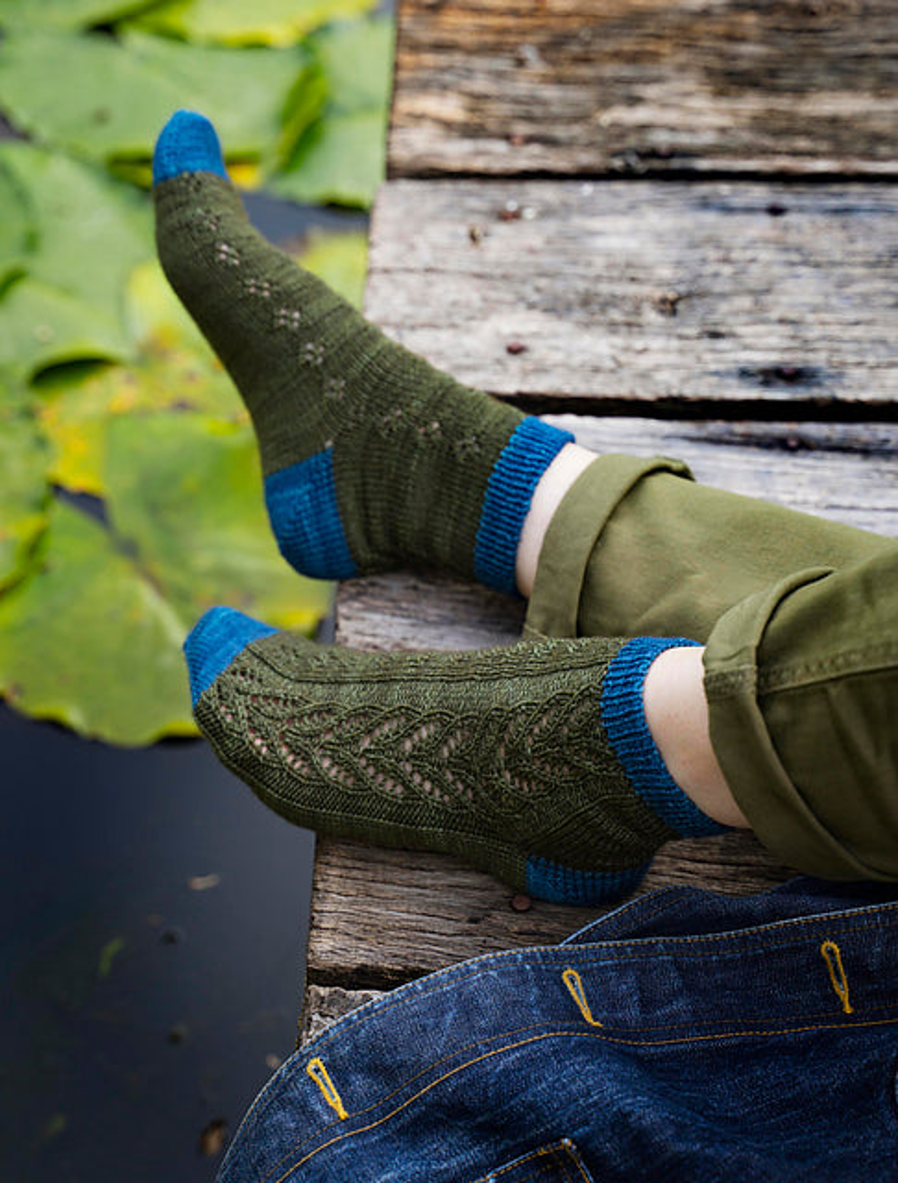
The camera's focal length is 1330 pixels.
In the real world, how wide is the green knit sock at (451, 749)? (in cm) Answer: About 10.2 cm.
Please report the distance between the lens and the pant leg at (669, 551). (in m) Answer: 0.689 m from the camera.
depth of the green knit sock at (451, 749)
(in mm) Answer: About 672 mm.
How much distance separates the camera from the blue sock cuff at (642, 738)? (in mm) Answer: It's roughly 600 mm from the lens.
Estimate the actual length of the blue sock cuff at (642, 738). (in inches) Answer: I make the blue sock cuff at (642, 738) about 3.5 in.
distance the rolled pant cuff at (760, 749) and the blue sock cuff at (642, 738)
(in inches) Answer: It comes to 2.5 in.
